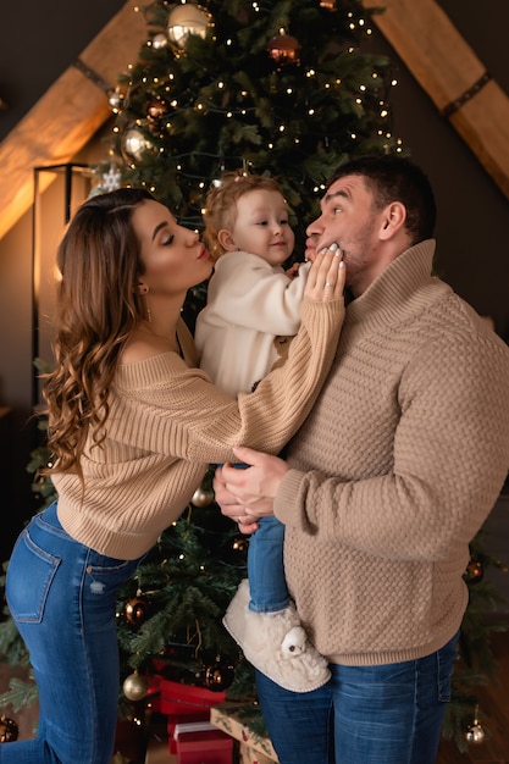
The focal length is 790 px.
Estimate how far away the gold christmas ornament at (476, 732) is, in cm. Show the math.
Edges: (475, 720), (475, 744)
Actual span ≈ 7.6 cm
Span in pixels = 744 - 720 = 24 px
Distance from the camera = focal length × actual span / span in pixels = 790 × 7.6 / 24 = 250.2 cm
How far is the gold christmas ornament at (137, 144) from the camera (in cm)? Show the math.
Edges: (128, 129), (150, 150)
Actual span ≈ 9.5 cm
Span in pixels = √((150 - 128)² + (150 - 129)²) = 30 px
Distance from the camera = focal length × actual span / span in pixels = 790 × 9.5 / 30 = 250.2 cm
